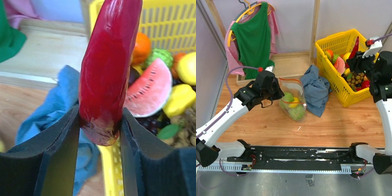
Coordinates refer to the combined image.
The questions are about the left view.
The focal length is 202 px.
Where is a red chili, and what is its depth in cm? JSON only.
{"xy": [113, 41], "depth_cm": 8.3}
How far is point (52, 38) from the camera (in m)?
0.706
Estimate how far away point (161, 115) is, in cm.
47.3
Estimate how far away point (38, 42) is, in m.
0.699
